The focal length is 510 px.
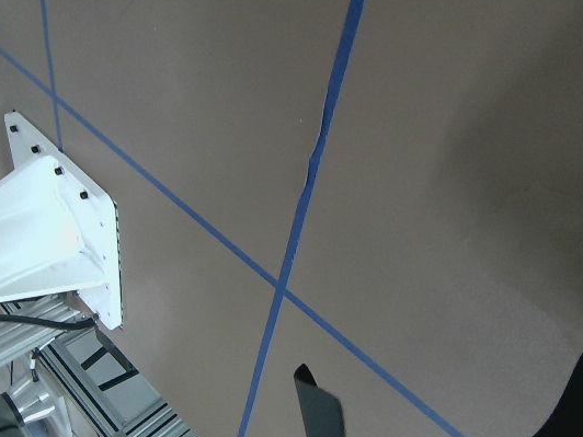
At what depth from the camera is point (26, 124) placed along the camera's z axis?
0.672m

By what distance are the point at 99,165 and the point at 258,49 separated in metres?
0.313

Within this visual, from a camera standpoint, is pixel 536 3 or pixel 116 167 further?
pixel 116 167

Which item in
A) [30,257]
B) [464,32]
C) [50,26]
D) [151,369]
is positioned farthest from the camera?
[151,369]

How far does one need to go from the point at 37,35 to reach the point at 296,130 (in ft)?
1.233

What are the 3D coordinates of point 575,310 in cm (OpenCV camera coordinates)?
(15.5, 5.0, 27.7)

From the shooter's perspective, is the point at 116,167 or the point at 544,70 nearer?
the point at 544,70

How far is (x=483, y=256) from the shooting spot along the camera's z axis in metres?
0.300

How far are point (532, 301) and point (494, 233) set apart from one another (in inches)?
1.77

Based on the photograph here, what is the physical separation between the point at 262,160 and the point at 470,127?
0.555ft

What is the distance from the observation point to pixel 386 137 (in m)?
0.312

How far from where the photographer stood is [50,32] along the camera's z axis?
1.759ft

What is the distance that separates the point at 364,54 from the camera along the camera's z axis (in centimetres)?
29.9

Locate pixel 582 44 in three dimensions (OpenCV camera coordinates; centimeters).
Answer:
(12.9, -7.7, 22.6)

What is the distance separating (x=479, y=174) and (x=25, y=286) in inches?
22.52

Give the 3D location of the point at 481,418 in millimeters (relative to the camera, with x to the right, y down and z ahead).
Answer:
(133, 141, 352)

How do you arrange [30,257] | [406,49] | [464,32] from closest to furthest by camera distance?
[464,32] → [406,49] → [30,257]

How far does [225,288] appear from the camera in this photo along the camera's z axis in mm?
509

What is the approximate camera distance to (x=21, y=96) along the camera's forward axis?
658 millimetres

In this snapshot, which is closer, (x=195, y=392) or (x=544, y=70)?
(x=544, y=70)

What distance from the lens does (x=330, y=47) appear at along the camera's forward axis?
31.3 cm

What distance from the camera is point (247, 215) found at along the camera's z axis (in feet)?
1.428

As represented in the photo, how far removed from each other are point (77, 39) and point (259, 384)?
0.403 meters
